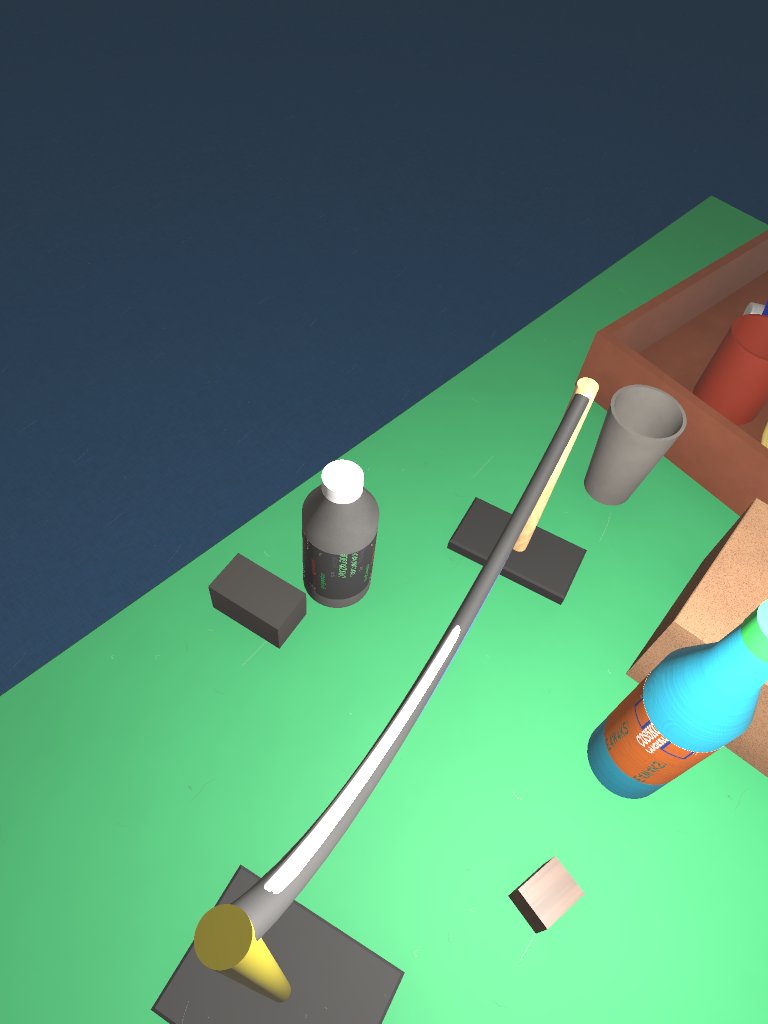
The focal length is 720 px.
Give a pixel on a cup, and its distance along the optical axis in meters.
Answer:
(629,449), 0.622 meters

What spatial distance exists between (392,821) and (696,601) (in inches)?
10.68

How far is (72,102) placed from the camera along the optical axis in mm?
2206

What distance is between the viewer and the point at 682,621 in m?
0.52

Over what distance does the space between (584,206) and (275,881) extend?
7.355 feet

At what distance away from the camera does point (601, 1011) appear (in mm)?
461

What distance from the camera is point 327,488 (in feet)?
1.65

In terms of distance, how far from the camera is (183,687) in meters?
0.56

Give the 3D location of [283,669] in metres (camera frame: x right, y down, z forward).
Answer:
(-0.080, 0.125, 0.575)

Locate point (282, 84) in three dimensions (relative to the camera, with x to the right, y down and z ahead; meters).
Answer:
(-0.334, -1.407, 2.378)

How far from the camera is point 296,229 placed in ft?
6.33

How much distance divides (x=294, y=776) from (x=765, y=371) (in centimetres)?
57.8

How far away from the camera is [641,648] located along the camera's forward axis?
61.2cm

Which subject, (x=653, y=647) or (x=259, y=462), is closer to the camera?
(x=653, y=647)

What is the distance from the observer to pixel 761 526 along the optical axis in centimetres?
57.2

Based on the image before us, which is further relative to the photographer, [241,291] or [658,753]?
[241,291]

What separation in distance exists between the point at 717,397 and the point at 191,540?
0.94m

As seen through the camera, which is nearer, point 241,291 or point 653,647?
point 653,647
